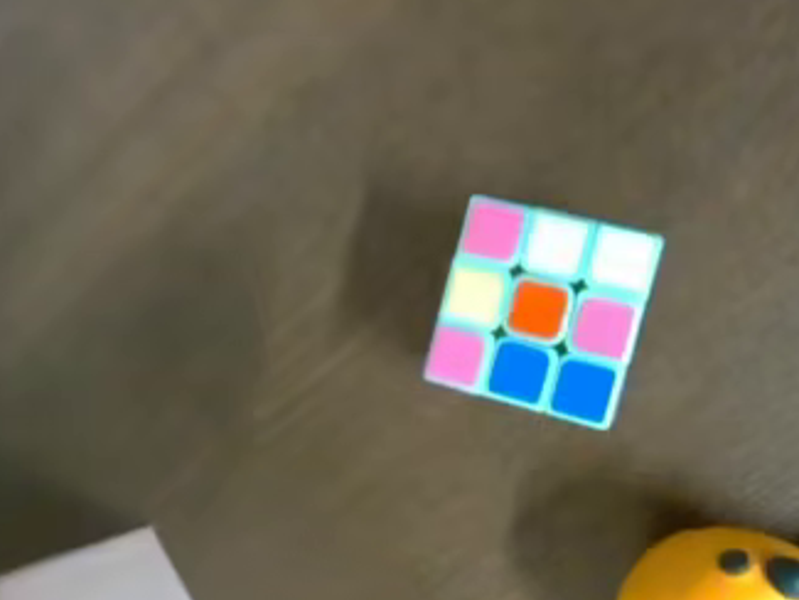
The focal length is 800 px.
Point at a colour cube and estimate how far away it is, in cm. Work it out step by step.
Position in the image: (554, 271)
Endpoints: (447, 282), (634, 334)
Apparent size = sqrt((634 - 447)**2 + (334 - 282)**2) = 194 px
Physical size ~ 5.5 cm
Depth = focal length * physical size / apparent size = 800 * 5.5 / 194 = 22.7 cm
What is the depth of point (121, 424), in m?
0.33
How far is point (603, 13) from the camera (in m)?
0.28
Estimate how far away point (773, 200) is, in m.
0.26
